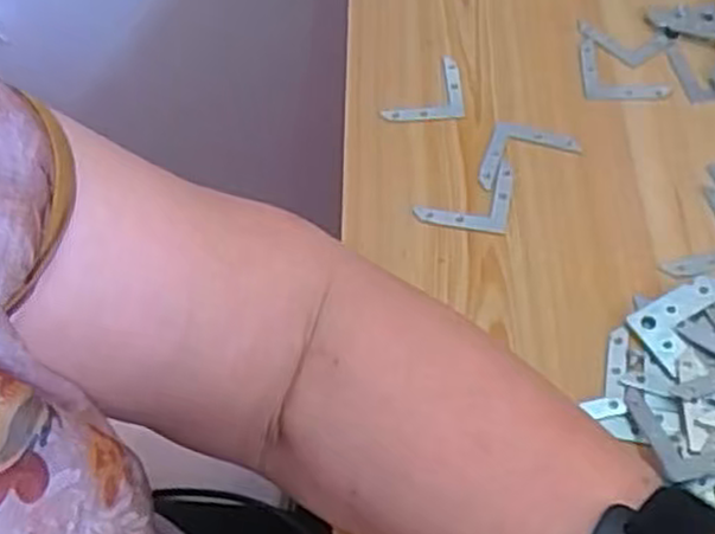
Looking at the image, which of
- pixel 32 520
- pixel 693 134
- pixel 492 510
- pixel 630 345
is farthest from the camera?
pixel 693 134

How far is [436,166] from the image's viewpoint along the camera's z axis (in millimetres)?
418

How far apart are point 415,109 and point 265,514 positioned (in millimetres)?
273

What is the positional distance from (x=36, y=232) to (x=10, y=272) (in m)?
0.012

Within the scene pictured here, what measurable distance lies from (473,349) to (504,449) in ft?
0.115

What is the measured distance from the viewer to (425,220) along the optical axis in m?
0.400

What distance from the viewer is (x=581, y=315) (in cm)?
36.9

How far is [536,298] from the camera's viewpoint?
1.231 ft

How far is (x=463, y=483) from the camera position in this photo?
0.264 metres

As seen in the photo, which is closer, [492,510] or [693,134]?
[492,510]

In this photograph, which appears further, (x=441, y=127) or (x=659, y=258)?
(x=441, y=127)

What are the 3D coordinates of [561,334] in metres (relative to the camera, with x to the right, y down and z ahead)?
(0.086, 0.029, 0.366)

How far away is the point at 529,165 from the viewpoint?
412 mm

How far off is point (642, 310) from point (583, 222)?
0.053 metres

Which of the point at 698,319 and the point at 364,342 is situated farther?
the point at 698,319

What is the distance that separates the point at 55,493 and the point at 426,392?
117mm

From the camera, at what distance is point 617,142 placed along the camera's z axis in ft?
1.394

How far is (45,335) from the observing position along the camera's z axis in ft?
0.766

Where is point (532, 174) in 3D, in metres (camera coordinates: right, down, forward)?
(0.083, -0.044, 0.409)

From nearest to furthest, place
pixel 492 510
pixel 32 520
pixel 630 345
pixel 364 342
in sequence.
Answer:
1. pixel 32 520
2. pixel 492 510
3. pixel 364 342
4. pixel 630 345

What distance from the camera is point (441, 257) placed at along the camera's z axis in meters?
0.391

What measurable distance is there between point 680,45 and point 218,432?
1.059 ft

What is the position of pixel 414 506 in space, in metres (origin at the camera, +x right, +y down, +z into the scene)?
(0.018, 0.074, 0.271)
